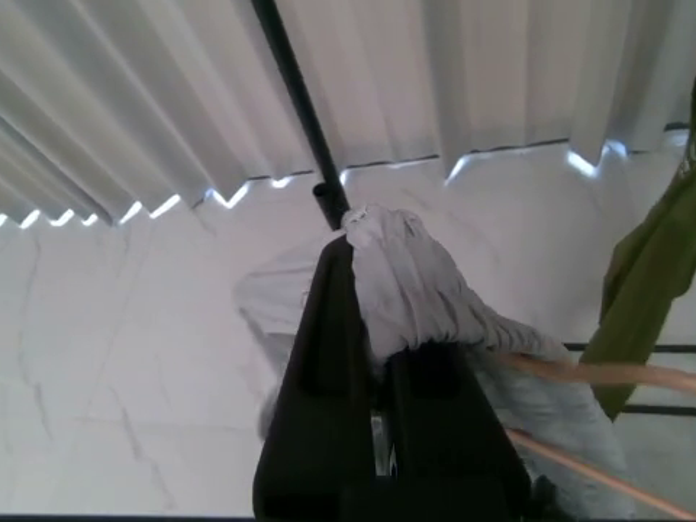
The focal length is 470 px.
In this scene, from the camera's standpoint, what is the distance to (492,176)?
1525 mm

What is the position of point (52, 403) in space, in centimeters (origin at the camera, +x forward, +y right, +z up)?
(148.0, -97.0, -47.1)

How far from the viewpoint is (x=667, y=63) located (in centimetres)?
118.7

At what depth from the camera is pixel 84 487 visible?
129.3 cm

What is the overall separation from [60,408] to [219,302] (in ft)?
2.04

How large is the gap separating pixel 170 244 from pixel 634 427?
1518 mm

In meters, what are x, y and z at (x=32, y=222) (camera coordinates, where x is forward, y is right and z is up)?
(1.992, -1.396, 0.170)

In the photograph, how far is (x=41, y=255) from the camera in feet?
6.16

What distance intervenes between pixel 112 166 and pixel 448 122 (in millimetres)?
1159

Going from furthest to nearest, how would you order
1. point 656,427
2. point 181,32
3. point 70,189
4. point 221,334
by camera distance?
point 70,189 > point 221,334 > point 181,32 > point 656,427

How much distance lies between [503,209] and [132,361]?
1.27 meters

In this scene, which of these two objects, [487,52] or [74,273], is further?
[74,273]

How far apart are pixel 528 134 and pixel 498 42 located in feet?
1.20

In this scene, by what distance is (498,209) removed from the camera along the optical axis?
1460 millimetres

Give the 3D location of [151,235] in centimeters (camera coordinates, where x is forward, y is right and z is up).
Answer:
(177.8, -75.9, 9.7)

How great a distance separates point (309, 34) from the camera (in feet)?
4.14

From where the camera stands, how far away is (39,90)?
1349mm

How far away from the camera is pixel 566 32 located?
3.919 ft

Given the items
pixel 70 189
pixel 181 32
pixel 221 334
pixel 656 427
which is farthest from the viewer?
pixel 70 189

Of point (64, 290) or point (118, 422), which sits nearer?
point (118, 422)

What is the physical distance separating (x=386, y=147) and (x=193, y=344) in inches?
35.85

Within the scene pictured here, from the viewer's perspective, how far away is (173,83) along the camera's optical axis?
4.523ft

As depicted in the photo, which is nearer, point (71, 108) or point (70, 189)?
point (71, 108)
